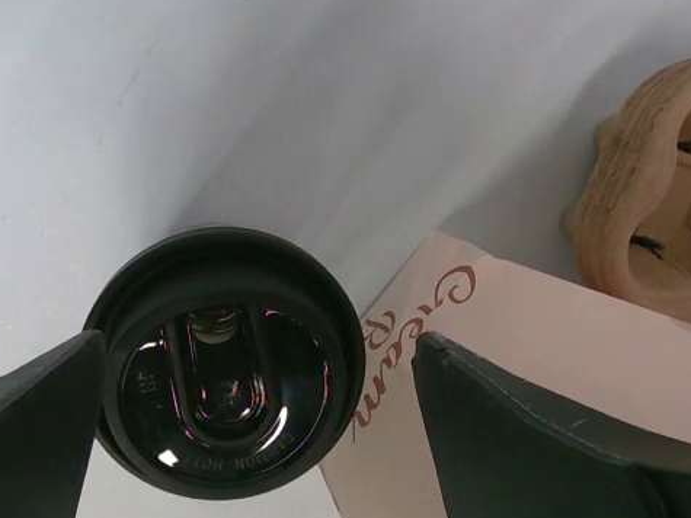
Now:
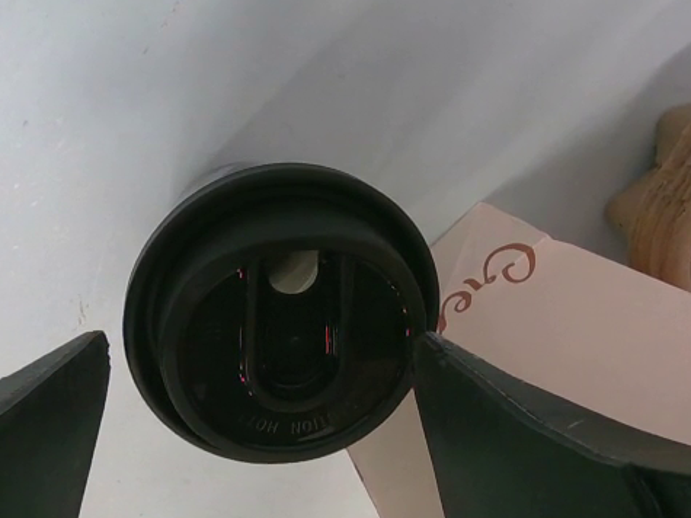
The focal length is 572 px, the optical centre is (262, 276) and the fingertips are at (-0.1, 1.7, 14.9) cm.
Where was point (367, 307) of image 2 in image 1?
[286, 348]
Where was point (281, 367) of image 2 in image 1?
[215, 408]
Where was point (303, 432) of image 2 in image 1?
[247, 468]
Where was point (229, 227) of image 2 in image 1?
[150, 295]
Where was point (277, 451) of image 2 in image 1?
[223, 487]
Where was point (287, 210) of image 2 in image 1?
[198, 273]
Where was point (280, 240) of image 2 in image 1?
[195, 298]
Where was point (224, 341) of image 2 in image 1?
[159, 390]
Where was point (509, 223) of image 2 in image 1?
[457, 247]
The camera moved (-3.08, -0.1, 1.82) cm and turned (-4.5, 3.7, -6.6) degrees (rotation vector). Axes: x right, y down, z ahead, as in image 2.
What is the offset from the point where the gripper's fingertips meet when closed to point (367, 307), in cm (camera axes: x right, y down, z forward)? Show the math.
Match in image 1: (286, 348)
Lens distortion: small
With the camera's turn undone = (286, 348) rotated by (4.5, -3.7, 6.6) degrees = (243, 303)
Disparity in x = 243 − 367 = -124 px
Pixels from centre = 243 − 262 = -19 px
Depth = (focal length × move right − pixels from centre × move ahead) ÷ disparity = (572 × (-3.08) − (-19) × 1.82) ÷ (-124) = (-1761.76 − (-34.58)) ÷ (-124) = -1727.18 ÷ (-124) = 13.9 cm
Right of the camera = (x − centre x) × depth ÷ focal length = (367 − 262) × 13.9 ÷ 572 = 2.6 cm
Down from the camera = (y − centre y) × depth ÷ focal length = (307 − 276) × 13.9 ÷ 572 = 0.8 cm
Offset = (right, down, depth) − fingertips = (2.6, 0.8, 13.9) − (-0.1, 1.7, 14.9) = (2.7, -0.9, -1.0) cm
Is that point where the fingertips would close? maybe
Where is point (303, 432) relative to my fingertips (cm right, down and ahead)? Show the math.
Match in image 1: (247, 468)
Lens distortion: small
With the camera's turn undone = (247, 468) rotated by (4.5, -3.7, 6.6) degrees = (192, 415)
Disparity in x = 192 − 303 = -111 px
Pixels from centre = 192 − 262 = -70 px
Depth = (focal length × move right − pixels from centre × move ahead) ÷ disparity = (572 × (-3.08) − (-70) × 1.82) ÷ (-111) = (-1761.76 − (-127.4)) ÷ (-111) = -1634.36 ÷ (-111) = 14.7 cm
Right of the camera = (x − centre x) × depth ÷ focal length = (303 − 262) × 14.7 ÷ 572 = 1.1 cm
Down from the camera = (y − centre y) × depth ÷ focal length = (432 − 276) × 14.7 ÷ 572 = 4.0 cm
Offset = (right, down, depth) − fingertips = (1.1, 4.0, 14.7) − (-0.1, 1.7, 14.9) = (1.2, 2.3, -0.2) cm
Is that point where the fingertips would close? maybe
